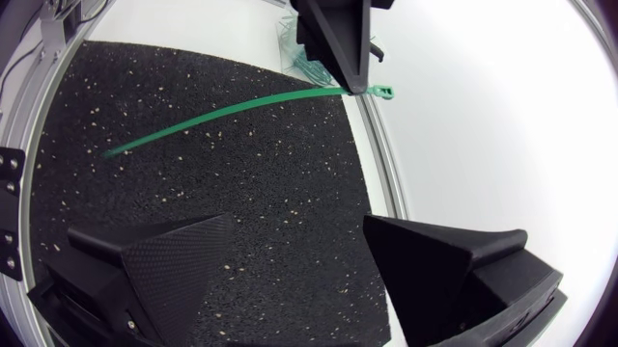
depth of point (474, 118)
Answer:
around 36.0 cm
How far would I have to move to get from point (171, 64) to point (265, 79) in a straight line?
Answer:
around 17.9 cm
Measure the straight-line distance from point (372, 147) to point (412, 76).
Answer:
around 22.5 cm
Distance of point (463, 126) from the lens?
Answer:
around 38.5 cm
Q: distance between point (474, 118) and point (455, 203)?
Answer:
around 19.5 cm
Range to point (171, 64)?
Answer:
around 28.8 cm
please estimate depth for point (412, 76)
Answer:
around 49.2 cm
